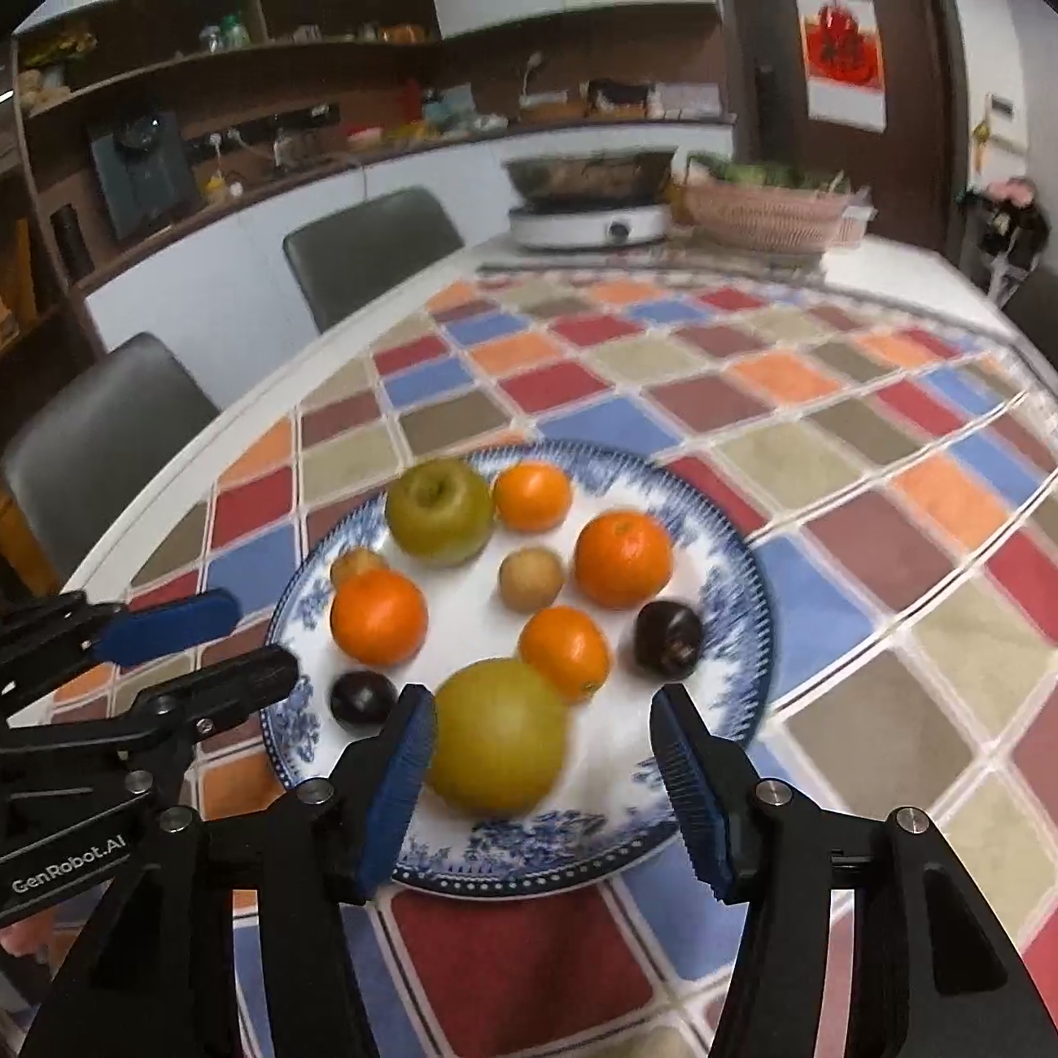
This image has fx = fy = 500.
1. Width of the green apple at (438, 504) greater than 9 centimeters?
no
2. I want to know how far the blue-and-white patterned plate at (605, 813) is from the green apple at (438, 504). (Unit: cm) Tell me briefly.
roughly 13.4 centimeters
